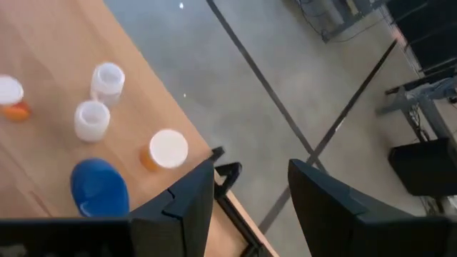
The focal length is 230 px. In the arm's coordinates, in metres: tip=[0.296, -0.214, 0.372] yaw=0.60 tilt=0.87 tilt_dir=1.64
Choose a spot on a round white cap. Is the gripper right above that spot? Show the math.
Round white cap: pixel (168, 146)
Where the gripper would land: (146, 196)
Offset right in the image ≈ 0.004 m
Offset up in the image ≈ 0.052 m
Image right, in the arm's axes = (cos(yaw), sin(yaw)) = (cos(0.60), sin(0.60)) = (0.825, 0.565)
Image up, in the arm's axes = (-sin(yaw), cos(yaw)) = (-0.565, 0.825)
Move = offset right × image right + offset up × image up = 0.004 × (0.825, 0.565) + 0.052 × (-0.565, 0.825) = (-0.026, 0.045) m
Target = tip + move = (0.296, -0.214) + (-0.026, 0.045) = (0.270, -0.169) m
Length of the move = √((-0.026)² + 0.045²) = 0.052 m
Lined up (within 0.02 m)? 0.052 ≥ 0.02, so no
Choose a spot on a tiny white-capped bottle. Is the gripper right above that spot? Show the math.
Tiny white-capped bottle: pixel (108, 76)
Where the gripper would land: (146, 196)
Offset right in the image ≈ -0.071 m
Offset up in the image ≈ 0.127 m
Image right, in the arm's axes = (cos(yaw), sin(yaw)) = (cos(0.60), sin(0.60)) = (0.825, 0.565)
Image up, in the arm's axes = (-sin(yaw), cos(yaw)) = (-0.565, 0.825)
Move = offset right × image right + offset up × image up = -0.071 × (0.825, 0.565) + 0.127 × (-0.565, 0.825) = (-0.130, 0.065) m
Target = tip + move = (0.296, -0.214) + (-0.130, 0.065) = (0.166, -0.149) m
Length of the move = √((-0.130)² + 0.065²) = 0.145 m
Lined up (within 0.02 m)? 0.145 ≥ 0.02, so no
